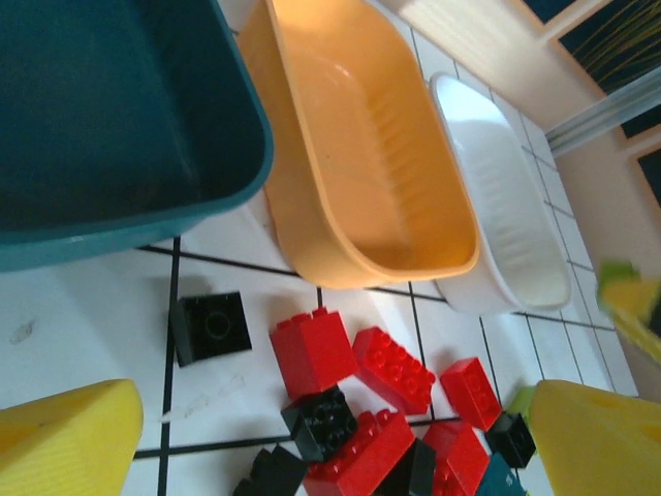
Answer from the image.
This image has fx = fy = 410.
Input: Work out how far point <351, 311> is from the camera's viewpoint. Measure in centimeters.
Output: I'd estimate 30 centimeters.
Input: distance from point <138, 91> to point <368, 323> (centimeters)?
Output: I'd say 21 centimeters.
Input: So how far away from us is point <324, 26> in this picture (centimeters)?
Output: 35 centimeters from the camera.
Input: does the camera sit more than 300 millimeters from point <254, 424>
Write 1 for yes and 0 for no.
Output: 0
